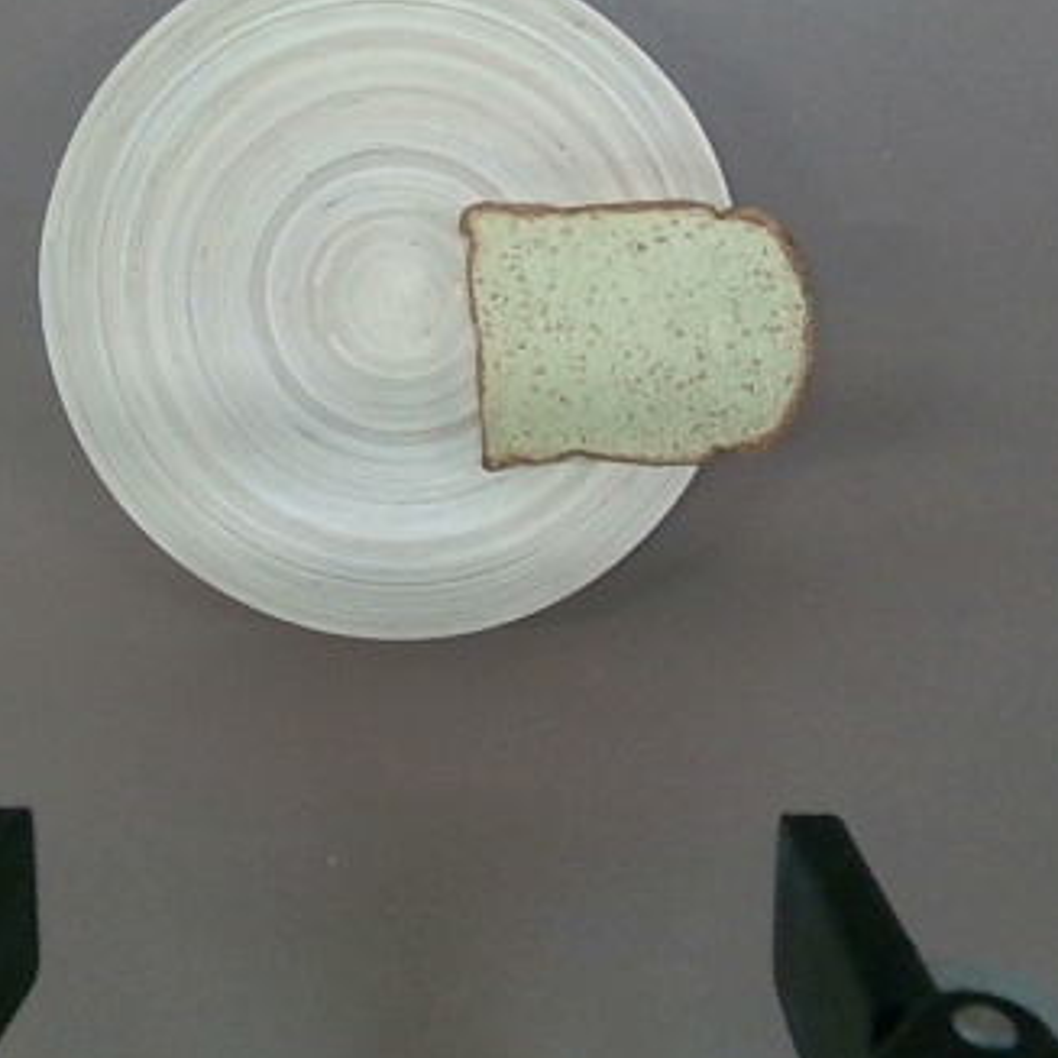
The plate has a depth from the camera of 21.9 in.
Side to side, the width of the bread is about 5.5 in.
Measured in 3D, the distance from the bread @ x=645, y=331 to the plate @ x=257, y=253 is 6.9 in.
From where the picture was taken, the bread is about 20.4 in away.
